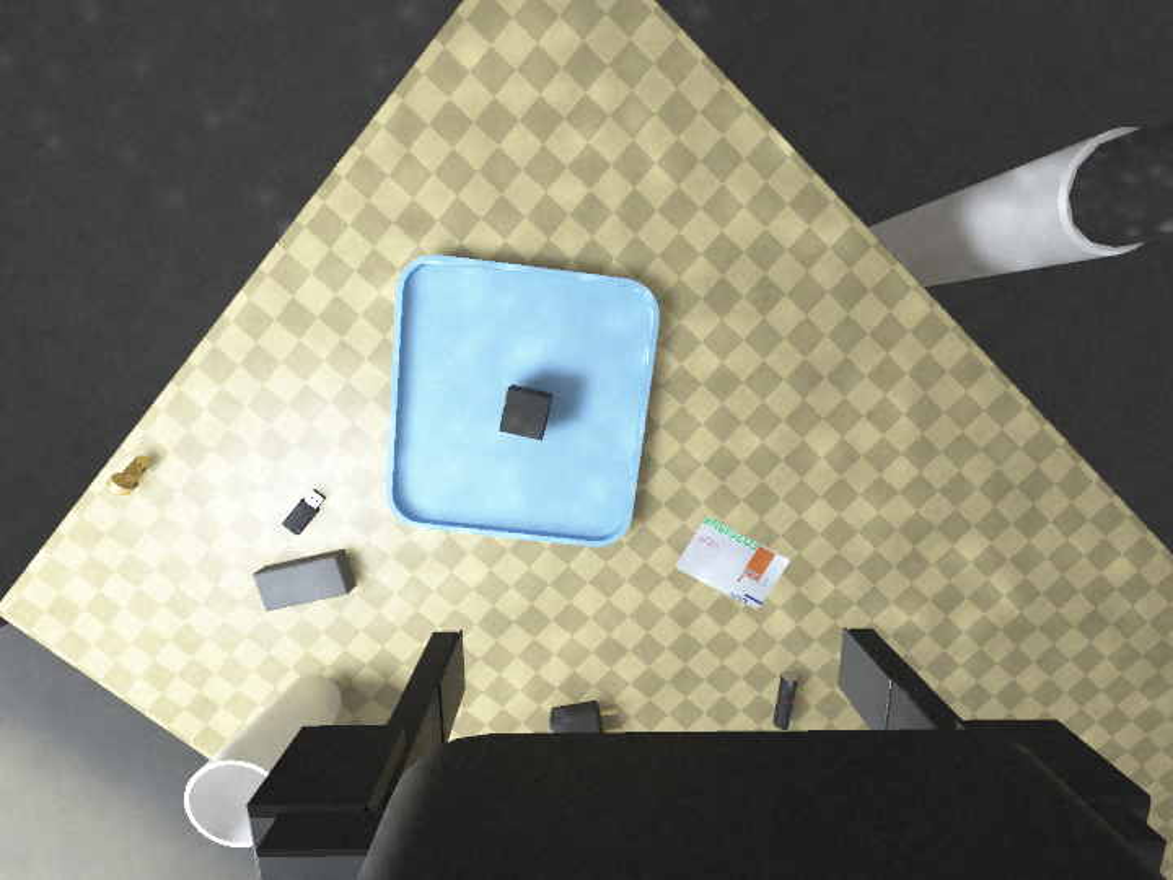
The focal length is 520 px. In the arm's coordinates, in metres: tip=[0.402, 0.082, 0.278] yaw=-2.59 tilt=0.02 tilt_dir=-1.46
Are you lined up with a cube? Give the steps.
Cube: pixel (525, 411)
Where the gripper would land: (597, 431)
Error right in the picture ≈ -0.057 m
Error up in the picture ≈ 0.021 m
Picture right, in the arm's axes = (cos(yaw), sin(yaw)) = (cos(-2.59), sin(-2.59)) = (-0.852, -0.524)
Picture up, in the arm's axes = (-sin(yaw), cos(yaw)) = (0.524, -0.852)
Move = error right * picture right + error up * picture up = -0.057 * (-0.852, -0.524) + 0.021 * (0.524, -0.852) = (0.060, 0.012) m
Goal = tip + move = (0.402, 0.082) + (0.060, 0.012) = (0.462, 0.094) m
Distance to move = sqrt(0.060^2 + 0.012^2) = 0.061 m
Lined up (within 0.02 m)? 0.061 >= 0.02, so no
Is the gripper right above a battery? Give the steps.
Battery: pixel (786, 699)
Where the gripper would land: (597, 431)
Error right in the picture ≈ 0.168 m
Error up in the picture ≈ -0.243 m
Picture right, in the arm's axes = (cos(yaw), sin(yaw)) = (cos(-2.59), sin(-2.59)) = (-0.852, -0.524)
Picture up, in the arm's axes = (-sin(yaw), cos(yaw)) = (0.524, -0.852)
Move = error right * picture right + error up * picture up = 0.168 * (-0.852, -0.524) + (-0.243) * (0.524, -0.852) = (-0.270, 0.119) m
Goal = tip + move = (0.402, 0.082) + (-0.270, 0.119) = (0.132, 0.201) m
Distance to move = sqrt((-0.270)^2 + 0.119^2) = 0.295 m
Lined up (within 0.02 m)? 0.295 >= 0.02, so no
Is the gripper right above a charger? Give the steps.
Charger: pixel (579, 717)
Where the gripper would land: (597, 431)
Error right in the picture ≈ -0.017 m
Error up in the picture ≈ -0.253 m
Picture right, in the arm's axes = (cos(yaw), sin(yaw)) = (cos(-2.59), sin(-2.59)) = (-0.852, -0.524)
Picture up, in the arm's axes = (-sin(yaw), cos(yaw)) = (0.524, -0.852)
Move = error right * picture right + error up * picture up = -0.017 * (-0.852, -0.524) + (-0.253) * (0.524, -0.852) = (-0.118, 0.224) m
Goal = tip + move = (0.402, 0.082) + (-0.118, 0.224) = (0.284, 0.306) m
Distance to move = sqrt((-0.118)^2 + 0.224^2) = 0.253 m
Lined up (within 0.02 m)? 0.253 >= 0.02, so no
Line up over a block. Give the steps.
Block: pixel (305, 580)
Where the gripper would land: (597, 431)
Error right in the picture ≈ -0.244 m
Error up in the picture ≈ -0.122 m
Picture right, in the arm's axes = (cos(yaw), sin(yaw)) = (cos(-2.59), sin(-2.59)) = (-0.852, -0.524)
Picture up, in the arm's axes = (-sin(yaw), cos(yaw)) = (0.524, -0.852)
Move = error right * picture right + error up * picture up = -0.244 * (-0.852, -0.524) + (-0.122) * (0.524, -0.852) = (0.144, 0.232) m
Goal = tip + move = (0.402, 0.082) + (0.144, 0.232) = (0.546, 0.314) m
Distance to move = sqrt(0.144^2 + 0.232^2) = 0.273 m
Lined up before the move (within 0.02 m)? 0.273 >= 0.02, so no
